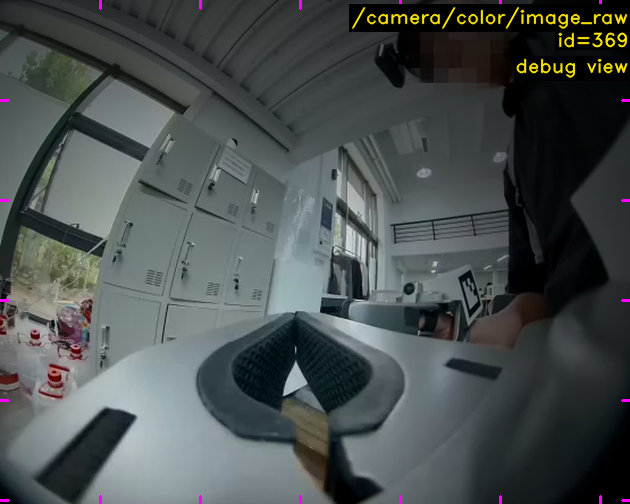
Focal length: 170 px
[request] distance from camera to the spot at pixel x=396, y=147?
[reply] About 14.8 ft
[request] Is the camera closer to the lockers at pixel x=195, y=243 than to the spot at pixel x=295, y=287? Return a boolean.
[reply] True
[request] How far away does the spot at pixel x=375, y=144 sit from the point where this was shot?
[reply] About 14.0 ft
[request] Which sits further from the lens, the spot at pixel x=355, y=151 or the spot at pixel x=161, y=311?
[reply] The spot at pixel x=355, y=151
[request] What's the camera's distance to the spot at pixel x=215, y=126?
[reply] About 3.8 ft
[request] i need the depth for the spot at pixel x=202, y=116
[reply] About 3.4 ft
